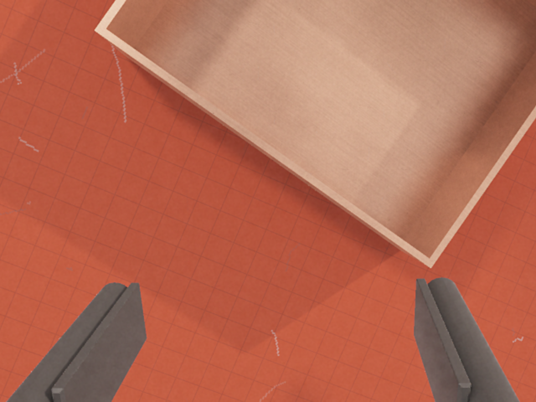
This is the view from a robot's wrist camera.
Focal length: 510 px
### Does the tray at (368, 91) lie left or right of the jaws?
Right

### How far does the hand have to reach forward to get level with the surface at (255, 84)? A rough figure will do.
10 cm

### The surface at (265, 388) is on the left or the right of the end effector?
Left

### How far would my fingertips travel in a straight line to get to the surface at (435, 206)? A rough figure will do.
10 cm

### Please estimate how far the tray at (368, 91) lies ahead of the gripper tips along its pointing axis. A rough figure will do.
10 cm

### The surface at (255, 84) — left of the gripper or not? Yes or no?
Yes

